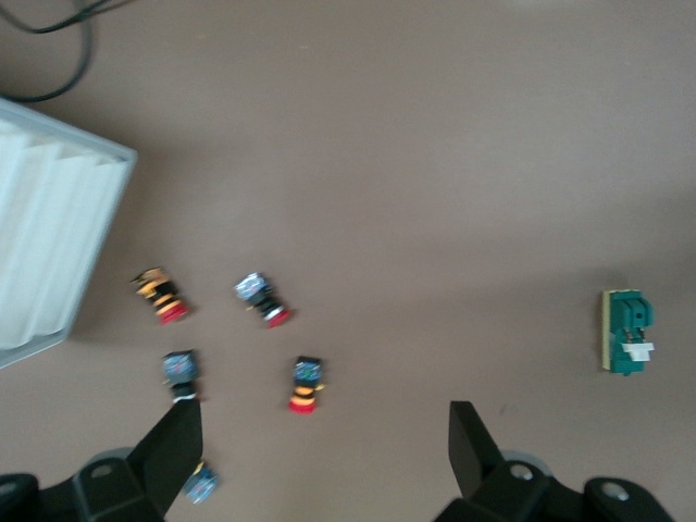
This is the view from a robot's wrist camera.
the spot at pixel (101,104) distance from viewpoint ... 56 cm
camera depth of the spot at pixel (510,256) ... 62 cm
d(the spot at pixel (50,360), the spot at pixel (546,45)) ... 84 cm
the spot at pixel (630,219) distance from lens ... 63 cm
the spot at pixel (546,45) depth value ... 59 cm
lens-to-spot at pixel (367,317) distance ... 62 cm
